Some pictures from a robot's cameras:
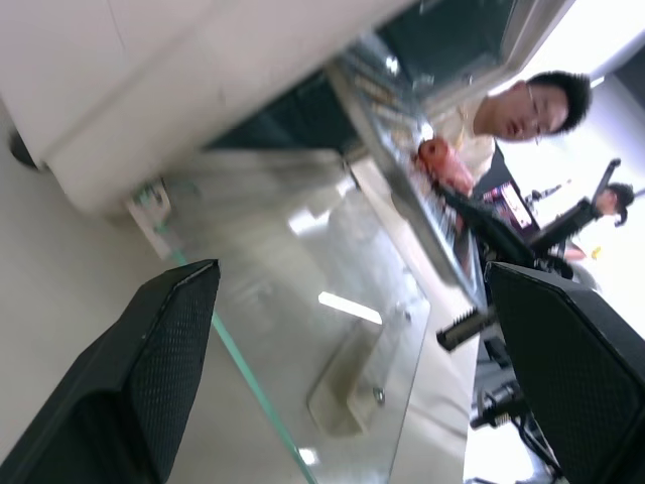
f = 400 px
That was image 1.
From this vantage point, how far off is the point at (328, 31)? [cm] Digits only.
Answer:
9.3
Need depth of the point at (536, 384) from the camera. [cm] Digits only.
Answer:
7.8
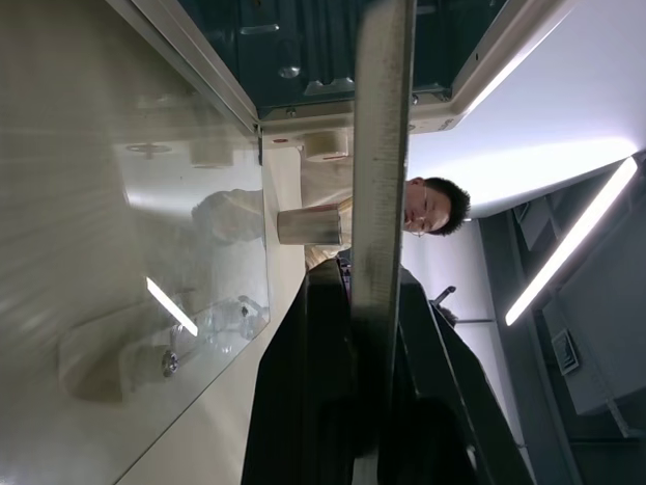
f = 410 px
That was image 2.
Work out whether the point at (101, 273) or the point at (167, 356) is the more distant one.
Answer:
point at (167, 356)
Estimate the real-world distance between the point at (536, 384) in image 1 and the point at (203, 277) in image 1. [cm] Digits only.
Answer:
7.3
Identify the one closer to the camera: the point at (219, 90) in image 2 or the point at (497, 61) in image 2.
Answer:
point at (497, 61) in image 2
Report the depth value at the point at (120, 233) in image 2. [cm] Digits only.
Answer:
18.0
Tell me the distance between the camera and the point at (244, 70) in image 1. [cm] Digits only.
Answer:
10.2
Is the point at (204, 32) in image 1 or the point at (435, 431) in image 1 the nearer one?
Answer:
point at (204, 32) in image 1
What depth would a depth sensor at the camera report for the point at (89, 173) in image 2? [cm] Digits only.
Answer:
16.3
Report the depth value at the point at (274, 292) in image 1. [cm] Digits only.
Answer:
23.7
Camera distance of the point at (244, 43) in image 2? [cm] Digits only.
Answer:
27.6
